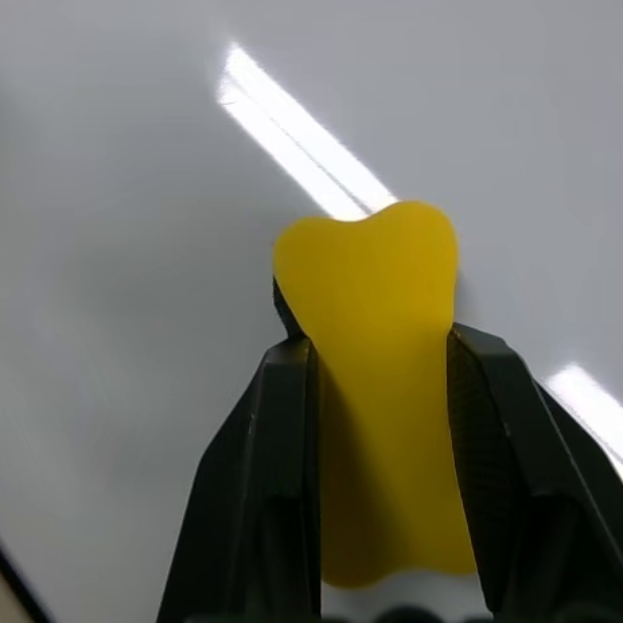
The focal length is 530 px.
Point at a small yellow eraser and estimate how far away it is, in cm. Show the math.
Position in the image: (368, 285)
Opposite edges: (360, 220), (402, 568)
Size in pixels = sqrt((402 - 360)**2 + (568 - 220)**2) = 351 px
Real size ~ 6.1 cm
Distance from the camera = focal length * real size / size in pixels = 530 * 6.1 / 351 = 9.2 cm
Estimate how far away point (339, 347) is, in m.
0.094
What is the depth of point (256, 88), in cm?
12.8
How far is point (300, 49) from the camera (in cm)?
12.8
